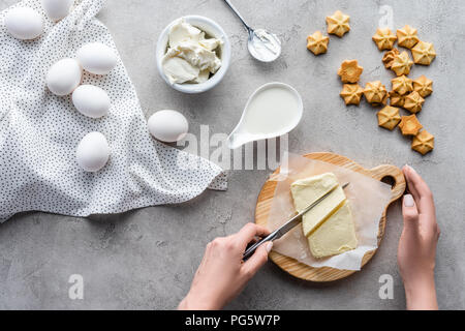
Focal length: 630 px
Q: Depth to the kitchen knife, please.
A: roughly 35.1 inches
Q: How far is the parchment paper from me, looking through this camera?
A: roughly 35.9 inches
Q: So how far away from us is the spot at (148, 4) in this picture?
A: roughly 36.9 inches
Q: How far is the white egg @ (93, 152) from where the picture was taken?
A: roughly 34.1 inches
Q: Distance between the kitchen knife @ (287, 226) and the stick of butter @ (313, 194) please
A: roughly 2.3 inches
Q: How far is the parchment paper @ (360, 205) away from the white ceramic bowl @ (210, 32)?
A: roughly 12.9 inches
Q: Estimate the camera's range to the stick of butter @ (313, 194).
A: roughly 35.4 inches
